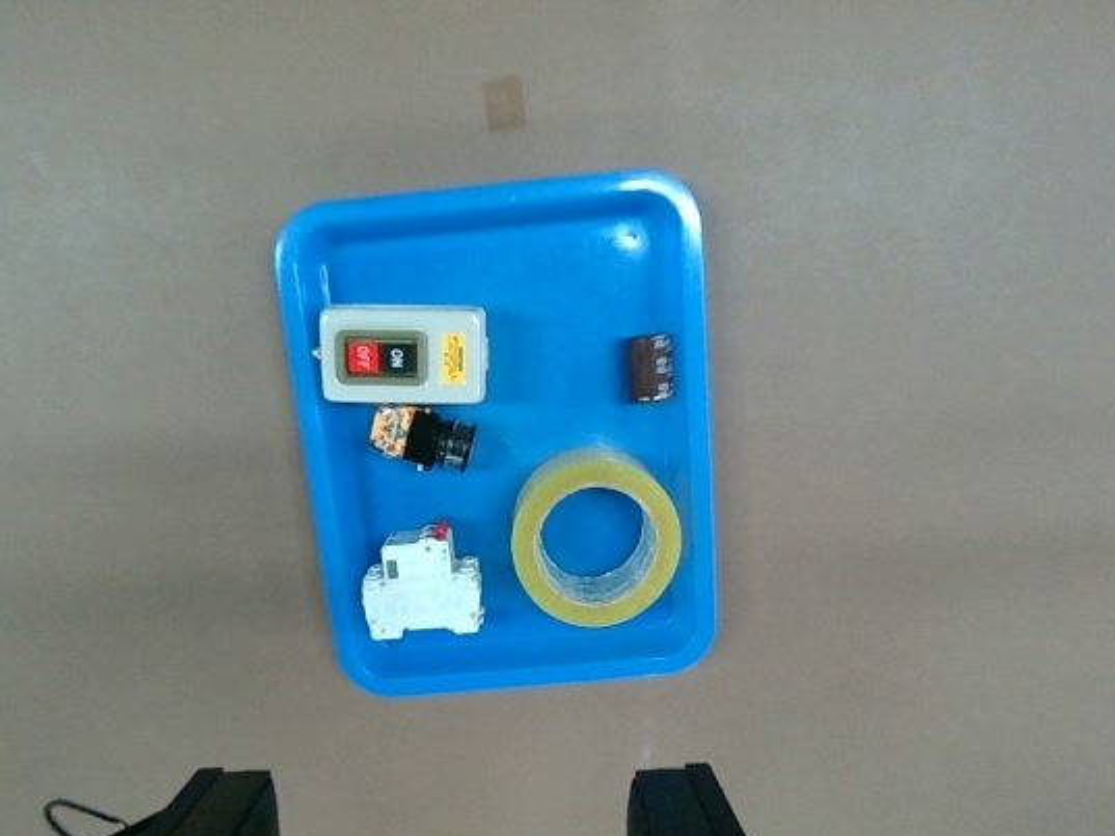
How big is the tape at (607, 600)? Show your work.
Real size: about 11.6 cm
Edges: (531, 477), (655, 600)
Size in pixels = sqrt((655 - 531)^2 + (600 - 477)^2) = 175 px
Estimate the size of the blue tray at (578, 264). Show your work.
Real size: about 32.9 cm
Edges: (482, 187), (529, 685)
Size in pixels = sqrt((529 - 482)^2 + (685 - 187)^2) = 500 px
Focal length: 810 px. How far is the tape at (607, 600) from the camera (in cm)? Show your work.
Depth = focal length * real size / size in pixels = 810 * 11.6 / 175 = 53.7 cm
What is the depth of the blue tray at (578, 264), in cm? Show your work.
Depth = focal length * real size / size in pixels = 810 * 32.9 / 500 = 53.3 cm
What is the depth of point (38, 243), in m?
0.522
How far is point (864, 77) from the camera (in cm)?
49.1
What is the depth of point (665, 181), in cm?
48.3
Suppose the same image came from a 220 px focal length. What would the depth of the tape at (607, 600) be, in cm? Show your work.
Depth = focal length * real size / size in pixels = 220 * 11.6 / 175 = 14.6 cm
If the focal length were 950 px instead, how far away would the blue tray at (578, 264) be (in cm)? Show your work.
Depth = focal length * real size / size in pixels = 950 * 32.9 / 500 = 62.5 cm
